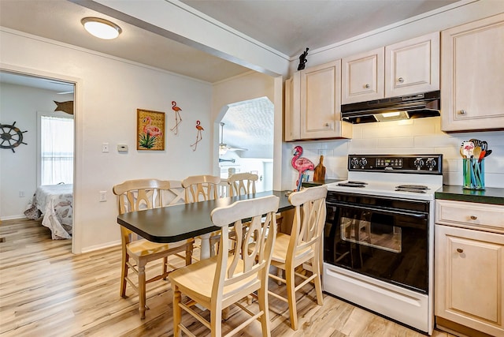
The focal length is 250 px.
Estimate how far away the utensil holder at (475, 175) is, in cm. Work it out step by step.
Endpoints: (473, 158), (473, 189)
Real size ≈ 22.6 cm
Size in pixels = 189 - 158 = 31 px
Depth = focal length * real size / size in pixels = 250 * 22.6 / 31 = 182.3 cm
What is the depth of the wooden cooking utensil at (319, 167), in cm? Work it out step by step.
Endpoints: (321, 154), (318, 183)
Real size ≈ 31.1 cm
Size in pixels = sqrt((321 - 318)^2 + (183 - 154)^2) = 29 px
Depth = focal length * real size / size in pixels = 250 * 31.1 / 29 = 268.1 cm
